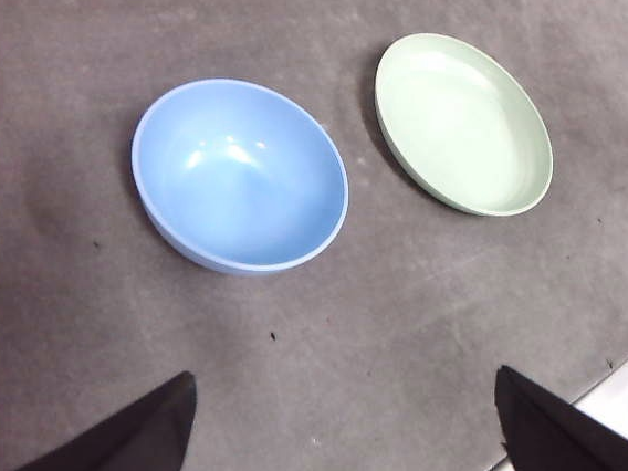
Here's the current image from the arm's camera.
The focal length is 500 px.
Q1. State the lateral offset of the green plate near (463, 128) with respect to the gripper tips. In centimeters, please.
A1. Right by 11.5 centimeters.

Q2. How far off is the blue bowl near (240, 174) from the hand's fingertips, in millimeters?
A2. 269 millimeters.

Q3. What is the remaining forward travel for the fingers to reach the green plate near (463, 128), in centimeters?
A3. 41.4 centimeters.

